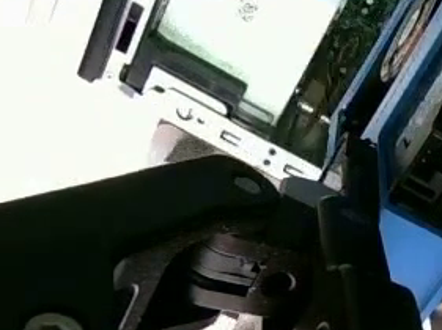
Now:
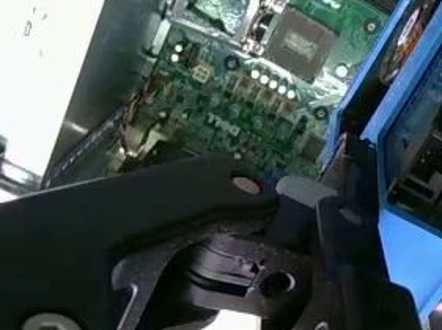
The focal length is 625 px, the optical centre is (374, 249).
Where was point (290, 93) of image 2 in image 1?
out of view
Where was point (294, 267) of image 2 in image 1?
moved
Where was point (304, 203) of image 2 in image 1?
on the gripper
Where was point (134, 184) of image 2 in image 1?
on the gripper
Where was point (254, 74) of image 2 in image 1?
hidden
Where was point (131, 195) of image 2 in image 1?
on the gripper
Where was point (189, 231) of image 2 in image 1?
on the gripper
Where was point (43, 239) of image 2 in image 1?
on the gripper
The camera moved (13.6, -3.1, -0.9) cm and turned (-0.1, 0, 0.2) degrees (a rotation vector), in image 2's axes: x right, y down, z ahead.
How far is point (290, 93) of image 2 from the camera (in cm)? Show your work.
In image 1: out of view, so can't triangulate
Depth ≈ 46.2 cm
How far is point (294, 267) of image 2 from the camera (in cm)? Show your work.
In image 1: it moved, so can't triangulate
Depth ≈ 10.9 cm
